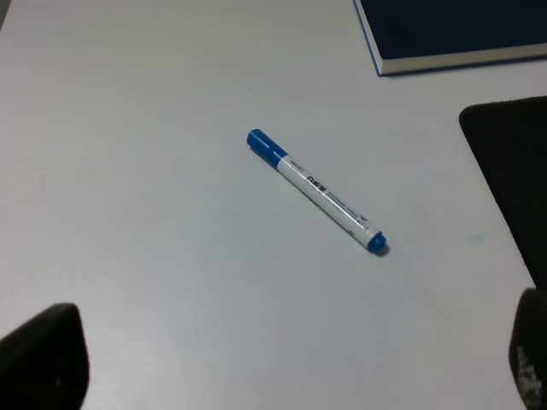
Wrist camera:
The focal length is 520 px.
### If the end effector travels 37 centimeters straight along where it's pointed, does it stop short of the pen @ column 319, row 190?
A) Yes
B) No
B

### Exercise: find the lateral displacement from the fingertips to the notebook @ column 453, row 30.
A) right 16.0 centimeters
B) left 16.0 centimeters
A

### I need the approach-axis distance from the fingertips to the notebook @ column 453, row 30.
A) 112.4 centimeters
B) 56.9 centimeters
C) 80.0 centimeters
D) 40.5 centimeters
D

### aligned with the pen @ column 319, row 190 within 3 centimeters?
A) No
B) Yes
A

